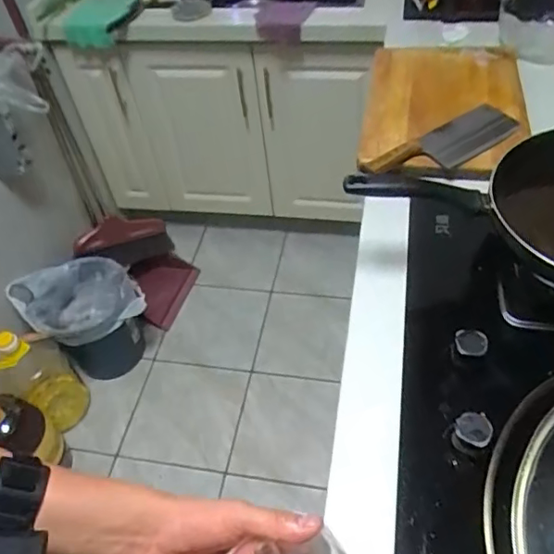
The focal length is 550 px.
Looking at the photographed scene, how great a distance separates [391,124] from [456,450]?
0.60m

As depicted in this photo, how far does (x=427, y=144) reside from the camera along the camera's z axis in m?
0.92

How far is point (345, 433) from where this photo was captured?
705 millimetres

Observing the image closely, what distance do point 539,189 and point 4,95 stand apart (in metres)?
1.02

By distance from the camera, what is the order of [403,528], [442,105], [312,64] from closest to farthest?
[403,528], [442,105], [312,64]

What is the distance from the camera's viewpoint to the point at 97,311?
4.822 ft

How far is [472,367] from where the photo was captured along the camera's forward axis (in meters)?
0.69

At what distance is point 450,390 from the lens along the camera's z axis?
0.67m

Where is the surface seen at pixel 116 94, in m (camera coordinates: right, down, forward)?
(-0.437, -0.497, 1.507)

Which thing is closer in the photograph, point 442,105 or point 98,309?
point 442,105

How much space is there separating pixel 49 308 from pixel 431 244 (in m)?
1.05

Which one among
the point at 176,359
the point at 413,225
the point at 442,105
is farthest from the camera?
the point at 176,359

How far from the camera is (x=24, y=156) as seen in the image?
1.28 metres

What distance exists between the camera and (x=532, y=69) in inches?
42.49

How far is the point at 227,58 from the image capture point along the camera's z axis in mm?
1374

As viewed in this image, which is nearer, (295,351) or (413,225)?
(413,225)

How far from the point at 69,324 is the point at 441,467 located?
1129 mm

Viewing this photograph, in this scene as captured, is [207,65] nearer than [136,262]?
Yes

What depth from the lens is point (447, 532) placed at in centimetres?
55.6

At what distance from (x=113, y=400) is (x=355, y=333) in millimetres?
1003

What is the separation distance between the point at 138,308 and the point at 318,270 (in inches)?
24.50

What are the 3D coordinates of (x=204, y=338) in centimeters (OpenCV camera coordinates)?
(-21.8, 18.5, 166.3)

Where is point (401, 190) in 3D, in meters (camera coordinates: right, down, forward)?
(0.158, -0.110, 0.702)
